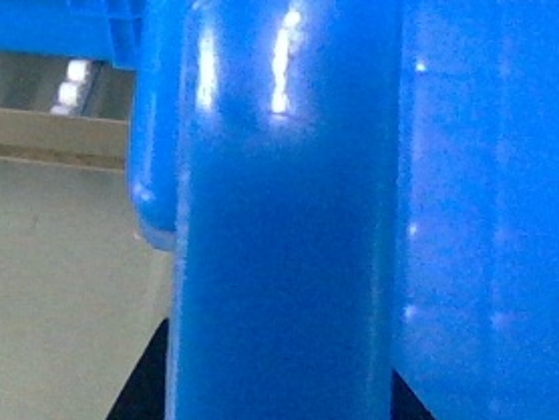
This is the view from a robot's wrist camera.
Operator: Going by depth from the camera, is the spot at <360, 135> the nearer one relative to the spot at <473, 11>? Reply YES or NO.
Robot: YES
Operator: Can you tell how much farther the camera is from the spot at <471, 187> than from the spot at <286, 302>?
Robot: 154 mm
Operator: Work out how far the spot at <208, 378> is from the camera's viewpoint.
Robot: 64 mm
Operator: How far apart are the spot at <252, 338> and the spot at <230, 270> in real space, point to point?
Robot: 6 mm
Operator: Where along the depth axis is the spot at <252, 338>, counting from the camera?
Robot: 64 mm
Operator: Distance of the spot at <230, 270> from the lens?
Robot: 64 mm
